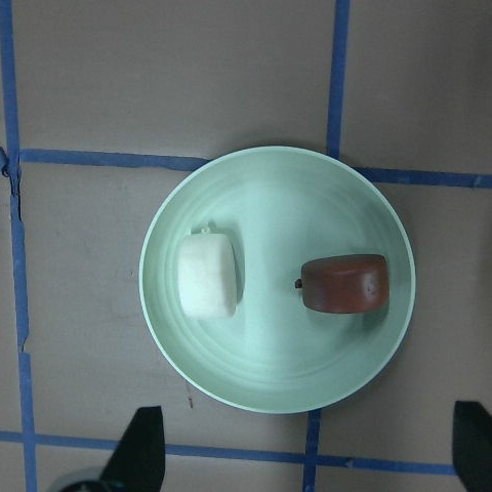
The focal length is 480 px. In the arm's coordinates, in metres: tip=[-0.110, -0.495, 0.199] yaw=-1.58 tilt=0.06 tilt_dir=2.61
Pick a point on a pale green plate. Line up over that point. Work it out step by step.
Pale green plate: pixel (291, 207)
Where the gripper would land: (294, 282)
Offset right in the picture ≈ -0.002 m
Offset up in the picture ≈ 0.055 m
Picture right, in the arm's axes = (cos(yaw), sin(yaw)) = (cos(-1.58), sin(-1.58)) = (-0.009, -1.000)
Picture up, in the arm's axes = (-sin(yaw), cos(yaw)) = (1.000, -0.009)
Move = offset right × picture right + offset up × picture up = -0.002 × (-0.009, -1.000) + 0.055 × (1.000, -0.009) = (0.055, 0.002) m
Goal = tip + move = (-0.110, -0.495) + (0.055, 0.002) = (-0.055, -0.493) m
Distance to move = √(0.055² + 0.002²) = 0.055 m
Lined up to begin with (within 0.02 m)? 0.055 ≥ 0.02, so no
